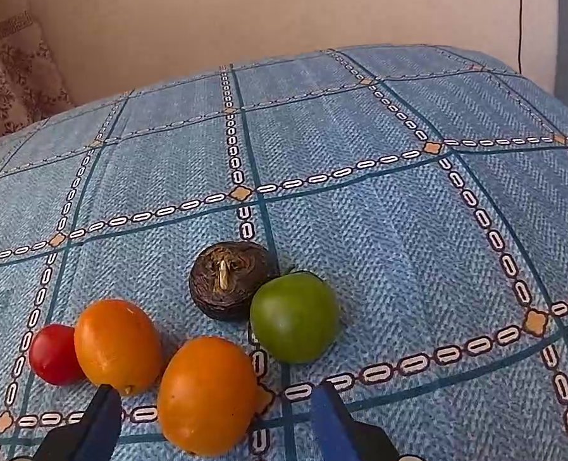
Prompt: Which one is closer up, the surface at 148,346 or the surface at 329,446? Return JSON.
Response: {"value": "surface at 329,446"}

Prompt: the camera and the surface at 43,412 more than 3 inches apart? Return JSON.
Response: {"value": true}

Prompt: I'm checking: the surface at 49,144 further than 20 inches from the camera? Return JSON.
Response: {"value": false}

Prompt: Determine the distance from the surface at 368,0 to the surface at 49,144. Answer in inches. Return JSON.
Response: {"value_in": 39.4}

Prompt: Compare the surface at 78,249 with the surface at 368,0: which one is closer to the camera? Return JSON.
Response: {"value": "surface at 78,249"}

